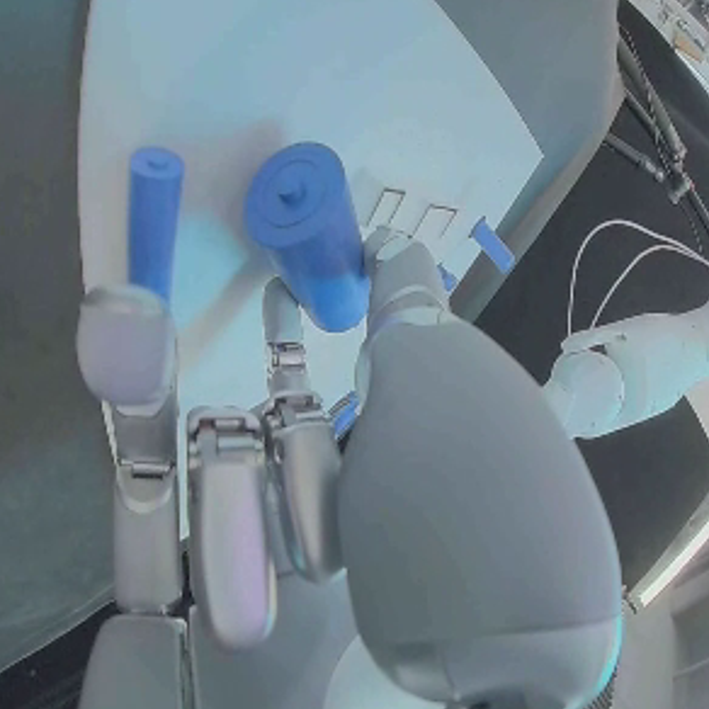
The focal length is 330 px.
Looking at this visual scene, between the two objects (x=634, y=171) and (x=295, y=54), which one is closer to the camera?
(x=295, y=54)

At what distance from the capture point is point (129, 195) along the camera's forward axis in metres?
0.068

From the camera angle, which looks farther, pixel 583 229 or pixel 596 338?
pixel 583 229

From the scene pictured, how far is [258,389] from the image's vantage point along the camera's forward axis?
0.201 metres

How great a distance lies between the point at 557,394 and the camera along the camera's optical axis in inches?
13.10

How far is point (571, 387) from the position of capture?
12.79 inches

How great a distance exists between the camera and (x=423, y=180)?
0.570 feet

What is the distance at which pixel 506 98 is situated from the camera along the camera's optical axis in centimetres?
17.2

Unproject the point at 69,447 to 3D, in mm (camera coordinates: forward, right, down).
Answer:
(114, -131, 33)

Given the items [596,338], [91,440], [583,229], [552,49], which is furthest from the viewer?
[583,229]

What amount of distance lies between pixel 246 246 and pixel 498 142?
19.0 centimetres

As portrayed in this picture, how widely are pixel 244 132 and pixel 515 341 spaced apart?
31.72 inches

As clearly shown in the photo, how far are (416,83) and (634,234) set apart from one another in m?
0.740

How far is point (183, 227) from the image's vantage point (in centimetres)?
9.4

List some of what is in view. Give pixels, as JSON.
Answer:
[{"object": "short blue plastic cylinder", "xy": [312, 231]}]

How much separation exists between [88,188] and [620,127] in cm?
89.7

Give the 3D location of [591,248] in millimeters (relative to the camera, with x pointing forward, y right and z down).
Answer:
(615, 535, -197)

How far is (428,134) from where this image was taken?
0.148 meters
